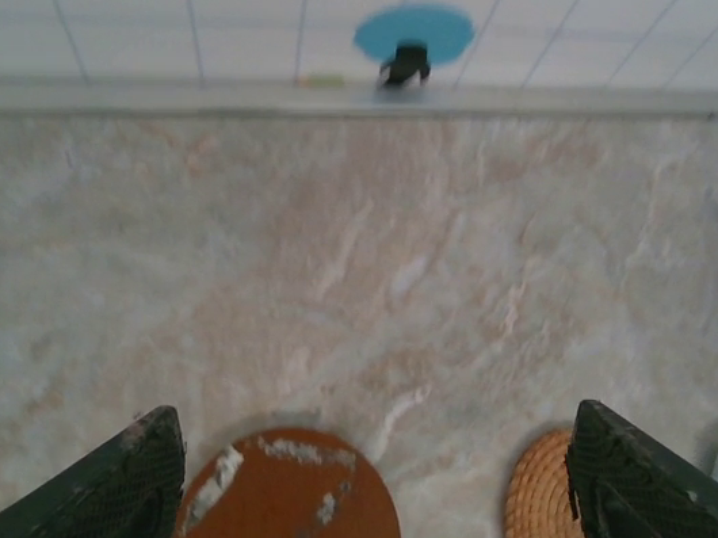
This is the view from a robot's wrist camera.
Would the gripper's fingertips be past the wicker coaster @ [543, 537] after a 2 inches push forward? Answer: Nope.
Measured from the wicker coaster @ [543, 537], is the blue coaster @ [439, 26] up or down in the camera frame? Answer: up
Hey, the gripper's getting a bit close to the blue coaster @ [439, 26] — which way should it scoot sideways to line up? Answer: right
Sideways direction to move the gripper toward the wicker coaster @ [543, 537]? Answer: right
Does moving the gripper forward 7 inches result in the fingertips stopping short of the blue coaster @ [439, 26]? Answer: Yep.
